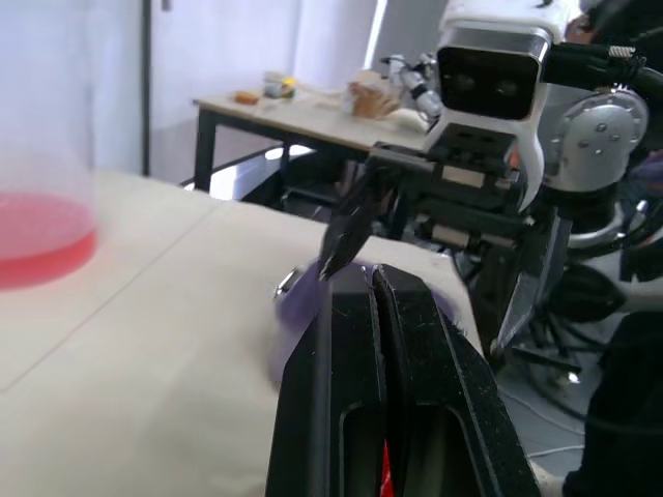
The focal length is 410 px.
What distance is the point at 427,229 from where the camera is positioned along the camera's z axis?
0.649ft

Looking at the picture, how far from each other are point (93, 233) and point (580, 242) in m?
0.49

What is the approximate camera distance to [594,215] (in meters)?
0.28

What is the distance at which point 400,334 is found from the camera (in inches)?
2.59

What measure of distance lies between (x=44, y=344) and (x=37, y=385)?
48 millimetres

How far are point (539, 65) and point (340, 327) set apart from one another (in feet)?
0.44

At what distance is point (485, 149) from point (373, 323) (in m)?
0.14

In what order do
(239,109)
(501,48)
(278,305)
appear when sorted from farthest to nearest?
1. (239,109)
2. (278,305)
3. (501,48)

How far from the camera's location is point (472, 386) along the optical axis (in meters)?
0.06

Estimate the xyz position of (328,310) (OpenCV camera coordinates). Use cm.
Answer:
(-0.1, 1.1, 7.1)

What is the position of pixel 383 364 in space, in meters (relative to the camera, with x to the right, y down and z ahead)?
(0.007, 0.018, 0.061)

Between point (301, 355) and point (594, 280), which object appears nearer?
point (301, 355)

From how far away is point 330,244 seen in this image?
0.17m

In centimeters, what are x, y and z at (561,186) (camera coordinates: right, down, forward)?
(14.5, -3.9, 26.0)

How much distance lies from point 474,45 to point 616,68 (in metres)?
0.05

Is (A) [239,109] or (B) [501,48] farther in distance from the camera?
(A) [239,109]

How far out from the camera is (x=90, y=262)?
0.45 m

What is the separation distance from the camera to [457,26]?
158 millimetres

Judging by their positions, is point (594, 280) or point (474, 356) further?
point (594, 280)

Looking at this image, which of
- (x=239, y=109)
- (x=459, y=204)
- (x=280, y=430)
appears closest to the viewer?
(x=280, y=430)

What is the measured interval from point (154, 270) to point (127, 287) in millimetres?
40

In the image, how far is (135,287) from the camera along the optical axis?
1.411 ft

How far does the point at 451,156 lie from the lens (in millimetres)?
184
